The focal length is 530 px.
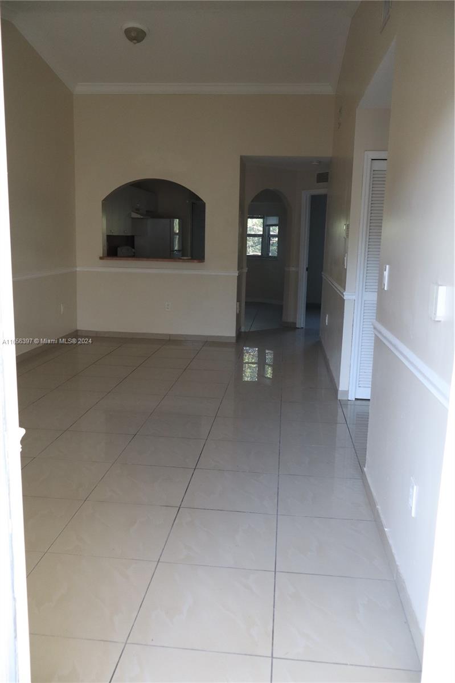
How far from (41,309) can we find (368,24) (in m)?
4.11

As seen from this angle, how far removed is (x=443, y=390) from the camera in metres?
1.48

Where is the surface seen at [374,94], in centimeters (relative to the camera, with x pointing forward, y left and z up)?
(346, -97, 162)

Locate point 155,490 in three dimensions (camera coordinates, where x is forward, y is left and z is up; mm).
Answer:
(2686, 367, -764)

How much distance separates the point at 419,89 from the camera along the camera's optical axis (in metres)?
1.91

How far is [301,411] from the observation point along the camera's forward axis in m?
4.02

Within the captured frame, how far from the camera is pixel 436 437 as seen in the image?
157 cm

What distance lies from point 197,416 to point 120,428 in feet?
1.92

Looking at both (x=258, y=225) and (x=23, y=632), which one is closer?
(x=23, y=632)

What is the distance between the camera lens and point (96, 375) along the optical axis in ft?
16.0

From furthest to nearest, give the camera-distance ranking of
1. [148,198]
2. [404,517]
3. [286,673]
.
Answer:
1. [148,198]
2. [404,517]
3. [286,673]

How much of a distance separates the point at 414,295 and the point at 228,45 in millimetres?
4383

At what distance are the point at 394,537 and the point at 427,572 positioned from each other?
0.50 m

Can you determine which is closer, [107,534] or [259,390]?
[107,534]

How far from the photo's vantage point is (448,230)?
4.93ft

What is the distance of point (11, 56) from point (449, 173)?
4.73 m

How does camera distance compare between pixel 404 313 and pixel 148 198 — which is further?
pixel 148 198

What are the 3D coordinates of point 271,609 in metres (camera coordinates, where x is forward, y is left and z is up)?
(1.83, -0.15, -0.94)

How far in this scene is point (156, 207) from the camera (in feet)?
33.5

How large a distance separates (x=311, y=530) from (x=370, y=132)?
9.84ft

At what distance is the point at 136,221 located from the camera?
903 cm

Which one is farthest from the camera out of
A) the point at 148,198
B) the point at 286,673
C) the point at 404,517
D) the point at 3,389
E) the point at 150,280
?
the point at 148,198

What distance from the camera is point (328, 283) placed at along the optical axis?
5910 millimetres
